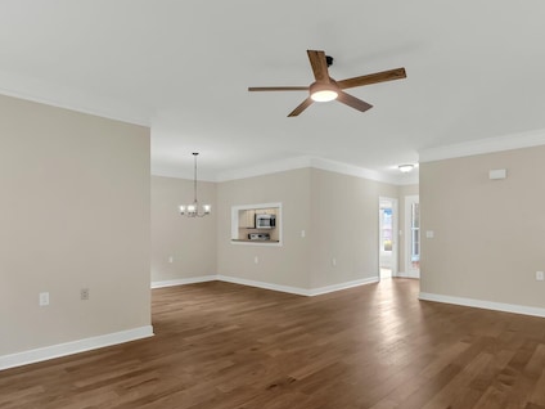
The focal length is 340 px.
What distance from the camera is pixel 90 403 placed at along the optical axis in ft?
7.55

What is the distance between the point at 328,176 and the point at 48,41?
502cm

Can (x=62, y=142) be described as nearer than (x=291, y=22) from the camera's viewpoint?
No

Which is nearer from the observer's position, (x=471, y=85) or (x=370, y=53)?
(x=370, y=53)

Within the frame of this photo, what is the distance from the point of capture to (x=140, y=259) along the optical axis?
12.7 ft

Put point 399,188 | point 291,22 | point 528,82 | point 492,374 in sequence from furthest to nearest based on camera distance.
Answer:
1. point 399,188
2. point 528,82
3. point 492,374
4. point 291,22

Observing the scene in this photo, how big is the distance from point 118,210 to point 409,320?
3.87 m

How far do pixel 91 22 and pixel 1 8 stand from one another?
51 cm

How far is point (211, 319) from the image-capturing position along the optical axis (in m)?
4.51

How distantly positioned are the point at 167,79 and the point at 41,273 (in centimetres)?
216

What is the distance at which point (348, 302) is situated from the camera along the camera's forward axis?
558 centimetres

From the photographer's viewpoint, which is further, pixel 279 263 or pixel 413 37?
pixel 279 263

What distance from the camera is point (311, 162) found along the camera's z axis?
6358 mm

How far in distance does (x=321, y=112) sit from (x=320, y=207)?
2.70 meters

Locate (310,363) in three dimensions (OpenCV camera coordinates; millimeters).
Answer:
(344, 1452, 3037)

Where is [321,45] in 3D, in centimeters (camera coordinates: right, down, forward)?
(37, -117, 265)

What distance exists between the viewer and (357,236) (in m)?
7.39

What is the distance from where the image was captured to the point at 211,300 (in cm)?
574

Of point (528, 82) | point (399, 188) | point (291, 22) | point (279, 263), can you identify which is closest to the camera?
point (291, 22)

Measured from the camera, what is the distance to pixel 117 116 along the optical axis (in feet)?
12.3

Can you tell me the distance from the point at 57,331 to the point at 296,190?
4.45 meters

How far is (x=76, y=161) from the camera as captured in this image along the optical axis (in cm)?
344

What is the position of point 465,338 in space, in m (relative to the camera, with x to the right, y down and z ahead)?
(2.13, 1.49, 3.74)
